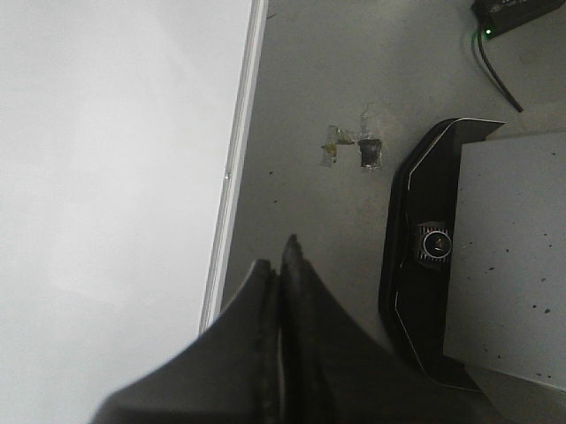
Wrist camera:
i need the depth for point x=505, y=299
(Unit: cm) 63.0 cm
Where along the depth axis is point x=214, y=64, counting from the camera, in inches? 12.5 in
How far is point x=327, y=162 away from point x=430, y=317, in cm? 39.5 cm
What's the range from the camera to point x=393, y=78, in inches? 40.2 in
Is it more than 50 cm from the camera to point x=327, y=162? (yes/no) Yes
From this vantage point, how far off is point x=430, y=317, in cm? 85.0 cm
